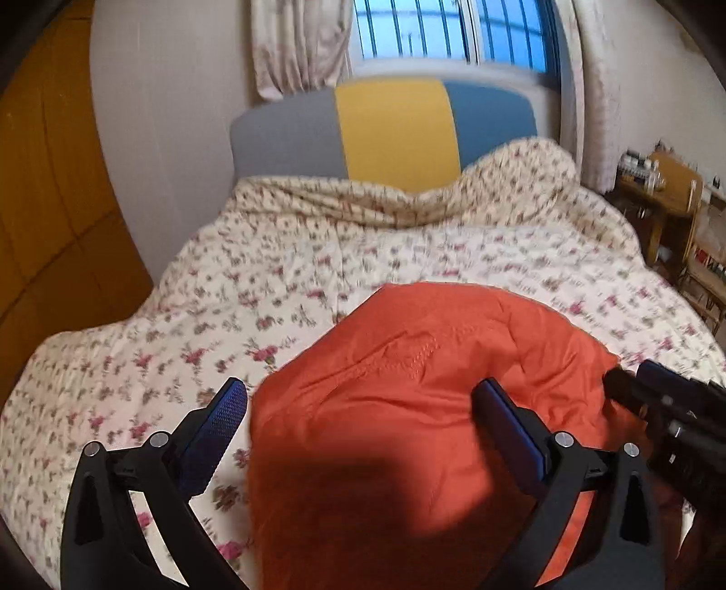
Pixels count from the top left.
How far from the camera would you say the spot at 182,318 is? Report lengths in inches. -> about 14.9 inches
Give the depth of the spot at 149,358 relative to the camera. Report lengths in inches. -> about 12.1 inches
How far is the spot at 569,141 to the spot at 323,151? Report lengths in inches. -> about 43.2 inches
